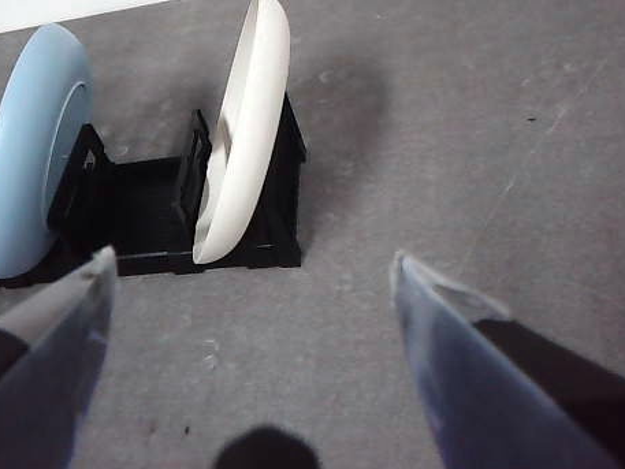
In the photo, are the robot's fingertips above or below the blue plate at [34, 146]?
Below.

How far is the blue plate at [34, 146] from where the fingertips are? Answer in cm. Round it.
31 cm.

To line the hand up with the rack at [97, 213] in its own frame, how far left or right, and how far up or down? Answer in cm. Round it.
Left 14 cm / down 18 cm.

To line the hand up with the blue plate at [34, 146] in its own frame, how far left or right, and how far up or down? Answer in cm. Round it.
Left 14 cm / down 7 cm.

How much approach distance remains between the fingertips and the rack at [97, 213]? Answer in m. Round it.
0.37 m.

